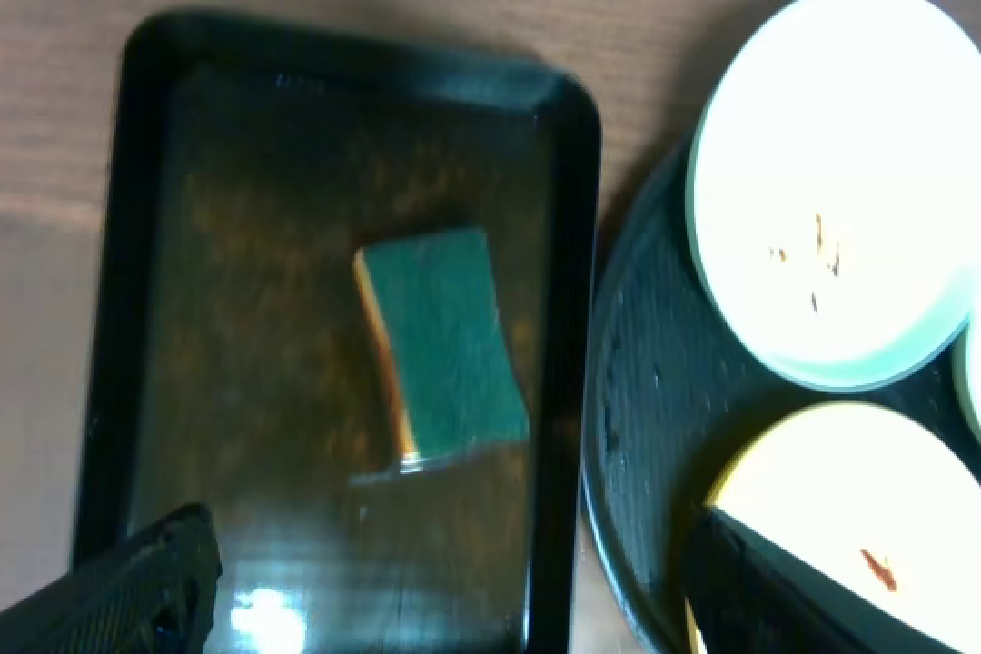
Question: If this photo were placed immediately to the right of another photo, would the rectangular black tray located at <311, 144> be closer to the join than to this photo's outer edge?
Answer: yes

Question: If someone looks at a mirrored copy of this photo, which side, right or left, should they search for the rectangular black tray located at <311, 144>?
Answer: right

